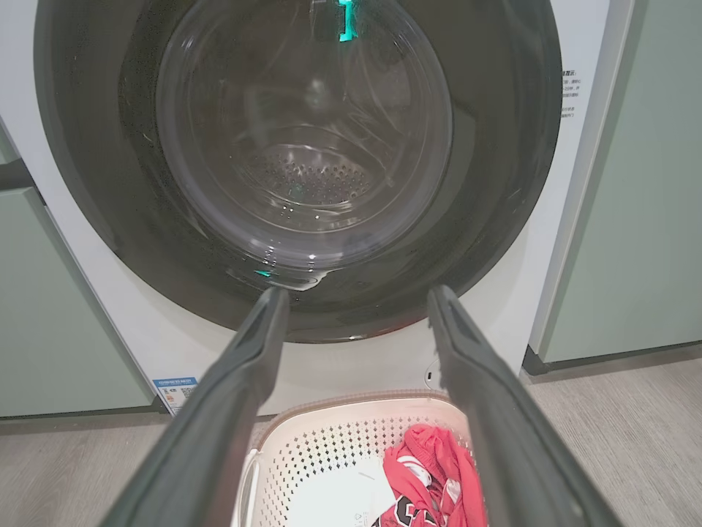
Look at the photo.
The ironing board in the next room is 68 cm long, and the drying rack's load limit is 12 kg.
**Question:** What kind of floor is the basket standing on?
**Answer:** A light, wood-look floor

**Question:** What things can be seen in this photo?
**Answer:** A washing machine, a basket with a red cloth in it, pale green cabinets and two gripper fingers are in view.

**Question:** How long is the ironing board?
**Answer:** 68 cm

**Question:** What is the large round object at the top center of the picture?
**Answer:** It is the closed door of a front-loading washing machine.

**Question:** Order the spot at pixel (20,323) and the spot at pixel (44,481) by distance to the camera: which is closest?
**Answer:** Looks like the spot at pixel (20,323).

**Question:** How much distance separates the camera from the door near (304,147)? No need to be exact.
**Answer:** Around 41 cm.

